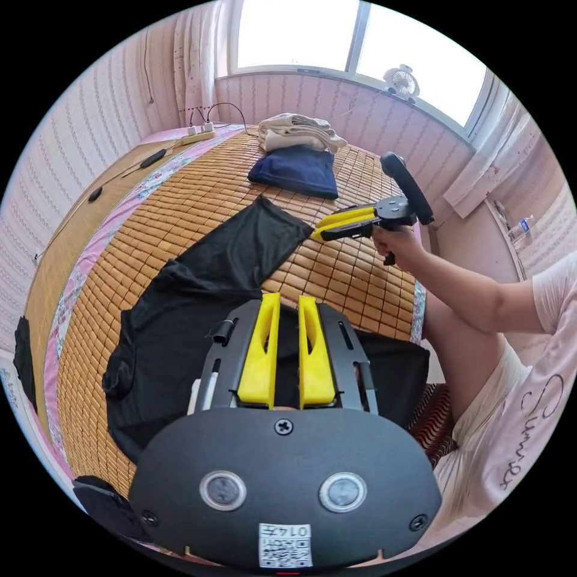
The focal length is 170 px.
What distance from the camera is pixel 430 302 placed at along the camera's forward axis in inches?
13.97

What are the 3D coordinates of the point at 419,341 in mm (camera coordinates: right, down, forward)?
(318, 116, 335)

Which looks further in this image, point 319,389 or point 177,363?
point 177,363

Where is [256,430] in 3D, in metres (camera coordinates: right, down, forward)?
(-0.011, 0.044, 0.043)

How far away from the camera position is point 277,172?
0.41m

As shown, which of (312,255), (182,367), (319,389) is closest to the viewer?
(319,389)

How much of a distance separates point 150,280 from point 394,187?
0.90m

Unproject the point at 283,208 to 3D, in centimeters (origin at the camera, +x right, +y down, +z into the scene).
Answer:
(-1.9, -23.0, 42.1)

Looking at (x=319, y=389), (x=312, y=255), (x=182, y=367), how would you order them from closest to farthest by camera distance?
1. (x=319, y=389)
2. (x=182, y=367)
3. (x=312, y=255)

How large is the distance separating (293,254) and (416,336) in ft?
1.16

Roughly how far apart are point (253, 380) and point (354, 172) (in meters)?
0.77

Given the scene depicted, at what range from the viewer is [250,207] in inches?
16.27

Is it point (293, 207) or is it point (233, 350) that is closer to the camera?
point (233, 350)

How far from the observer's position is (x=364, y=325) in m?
0.32

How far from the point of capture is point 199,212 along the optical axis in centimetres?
39.7

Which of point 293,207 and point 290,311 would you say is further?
point 293,207

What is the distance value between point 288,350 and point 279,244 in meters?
0.23

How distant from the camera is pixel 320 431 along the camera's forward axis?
4.3 cm

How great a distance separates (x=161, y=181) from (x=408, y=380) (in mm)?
999

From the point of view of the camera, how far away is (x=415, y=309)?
34.8cm

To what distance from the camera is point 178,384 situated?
0.791ft

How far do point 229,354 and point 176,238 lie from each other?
0.42 m

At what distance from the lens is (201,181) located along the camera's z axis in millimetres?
455
